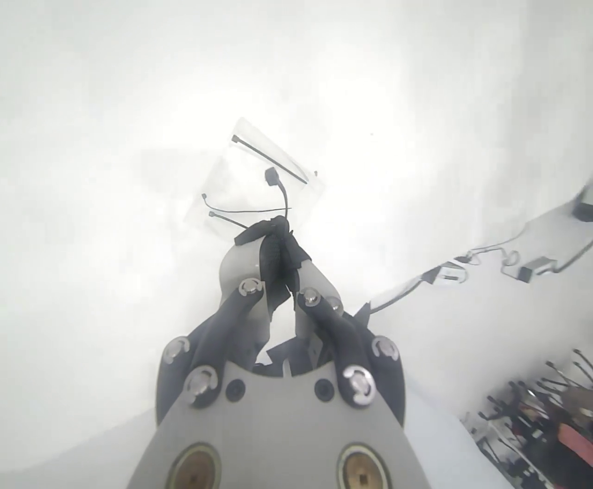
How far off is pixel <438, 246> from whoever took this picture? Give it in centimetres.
32.7 centimetres

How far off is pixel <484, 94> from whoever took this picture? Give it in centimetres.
25.4 centimetres

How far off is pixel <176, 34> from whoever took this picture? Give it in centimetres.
15.8 centimetres

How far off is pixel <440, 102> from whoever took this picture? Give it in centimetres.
24.2 centimetres

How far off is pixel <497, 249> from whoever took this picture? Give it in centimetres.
153.2 centimetres

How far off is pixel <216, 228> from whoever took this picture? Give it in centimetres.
21.8 centimetres

